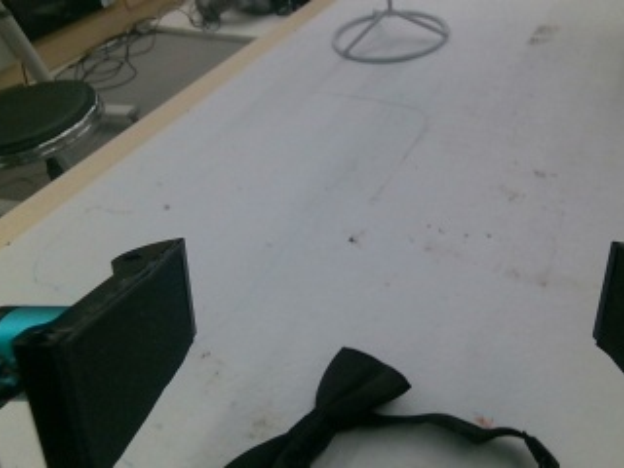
**Report the depth value at pixel 4,98. Report lengths in inches. No need to be exact. Say it as you would aloud.**
forty-four inches

**closest to cam between pixel 445,445 and pixel 398,312?**
pixel 445,445

**So how far away from us is pixel 621,330 in this picture in inches? No need to be exact. Say it as you would aloud.**
three inches

**Estimate the distance from the camera to pixel 488,410. Report lengths in inches. No need to be exact. Say it as you would aloud.**
eight inches

**Estimate depth: pixel 295,20. Report lengths in inches. No need to be exact. Say it as you would aloud.**
twenty-four inches

**How far into the scene is pixel 502,318, counting from the camera in inches? No need to be exact. Say it as you would aloud.**
nine inches

